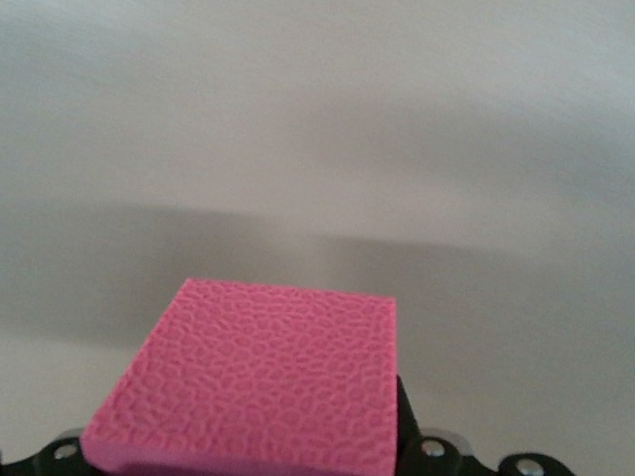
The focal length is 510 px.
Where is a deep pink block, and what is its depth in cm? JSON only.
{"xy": [250, 414], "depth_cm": 10.3}
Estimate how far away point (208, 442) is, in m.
0.097
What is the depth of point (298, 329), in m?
0.128
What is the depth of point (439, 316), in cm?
24.7
